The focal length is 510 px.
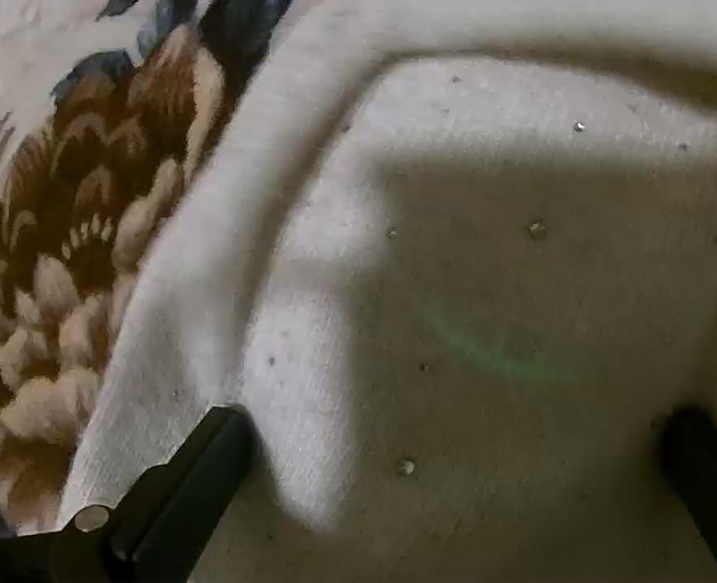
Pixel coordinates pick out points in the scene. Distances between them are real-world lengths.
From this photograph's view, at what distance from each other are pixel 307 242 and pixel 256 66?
0.164 ft

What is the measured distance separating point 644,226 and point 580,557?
6.3 cm

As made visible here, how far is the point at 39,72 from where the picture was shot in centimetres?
14.8

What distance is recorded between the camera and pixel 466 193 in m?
0.091

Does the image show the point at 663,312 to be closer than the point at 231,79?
Yes

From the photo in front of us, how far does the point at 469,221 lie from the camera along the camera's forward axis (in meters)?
0.091

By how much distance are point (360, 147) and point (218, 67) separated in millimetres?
51

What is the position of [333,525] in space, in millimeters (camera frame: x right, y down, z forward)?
(-6, 44, 90)

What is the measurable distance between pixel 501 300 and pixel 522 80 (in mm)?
44

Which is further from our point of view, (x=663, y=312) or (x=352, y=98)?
(x=352, y=98)

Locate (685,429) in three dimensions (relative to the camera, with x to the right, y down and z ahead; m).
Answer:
(0.056, 0.025, 0.073)

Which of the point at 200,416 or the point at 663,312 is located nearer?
the point at 663,312

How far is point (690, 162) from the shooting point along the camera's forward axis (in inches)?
3.10

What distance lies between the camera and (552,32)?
0.090m

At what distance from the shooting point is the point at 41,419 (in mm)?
113

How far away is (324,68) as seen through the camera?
103mm

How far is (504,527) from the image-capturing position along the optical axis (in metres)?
0.081

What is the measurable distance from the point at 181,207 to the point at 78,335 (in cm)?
4.3

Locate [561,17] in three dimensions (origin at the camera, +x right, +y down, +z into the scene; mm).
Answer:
(41, -58, 90)

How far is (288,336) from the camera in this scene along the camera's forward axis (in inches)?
3.85

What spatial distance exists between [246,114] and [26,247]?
0.082 m
